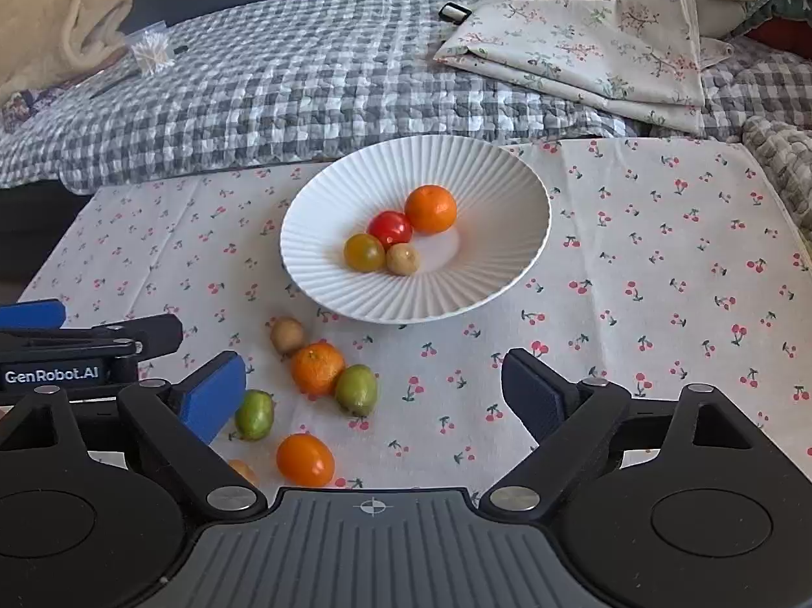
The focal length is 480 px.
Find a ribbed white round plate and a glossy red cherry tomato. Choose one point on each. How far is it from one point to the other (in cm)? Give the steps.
Ribbed white round plate: pixel (497, 236), depth ~ 37.2 cm
Glossy red cherry tomato: pixel (390, 228), depth ~ 38.3 cm
Gap across the image ~ 8.4 cm
Depth gap = 38.3 - 37.2 = 1.1 cm
Total distance = sqrt(gap across the image**2 + depth gap**2) = sqrt(8.4**2 + 1.1**2) = 8.5 cm
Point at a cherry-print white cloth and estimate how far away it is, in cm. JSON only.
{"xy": [670, 274], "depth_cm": 32.8}
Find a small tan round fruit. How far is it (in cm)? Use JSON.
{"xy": [404, 262], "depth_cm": 36.6}
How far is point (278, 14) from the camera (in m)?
0.819
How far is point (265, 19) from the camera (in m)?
0.817
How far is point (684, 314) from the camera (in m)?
0.300
